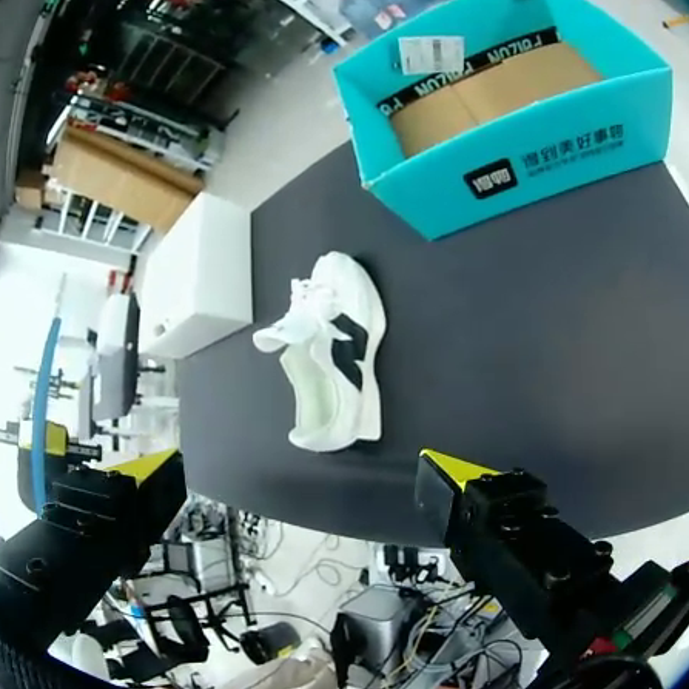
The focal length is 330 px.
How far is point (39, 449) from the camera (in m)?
0.170
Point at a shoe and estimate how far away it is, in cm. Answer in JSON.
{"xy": [324, 356], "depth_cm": 40.0}
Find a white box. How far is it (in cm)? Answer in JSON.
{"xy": [199, 270], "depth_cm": 61.9}
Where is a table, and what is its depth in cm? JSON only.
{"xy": [549, 333], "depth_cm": 28.9}
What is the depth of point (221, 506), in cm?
187.7
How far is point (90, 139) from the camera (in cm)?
234.8
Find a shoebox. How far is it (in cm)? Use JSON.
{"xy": [532, 145], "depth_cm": 22.0}
